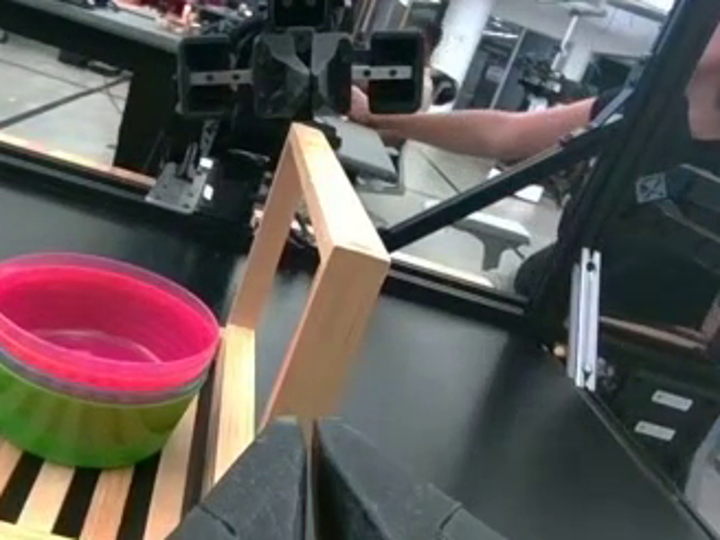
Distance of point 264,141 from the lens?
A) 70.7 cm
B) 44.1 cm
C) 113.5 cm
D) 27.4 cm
A
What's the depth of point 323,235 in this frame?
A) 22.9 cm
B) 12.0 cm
A
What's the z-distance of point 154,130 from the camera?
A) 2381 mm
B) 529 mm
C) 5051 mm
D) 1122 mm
D
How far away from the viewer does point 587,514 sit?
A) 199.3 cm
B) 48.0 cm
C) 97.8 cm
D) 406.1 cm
B
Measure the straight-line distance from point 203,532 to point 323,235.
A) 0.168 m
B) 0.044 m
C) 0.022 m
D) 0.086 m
A
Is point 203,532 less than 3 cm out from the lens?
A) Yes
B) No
B
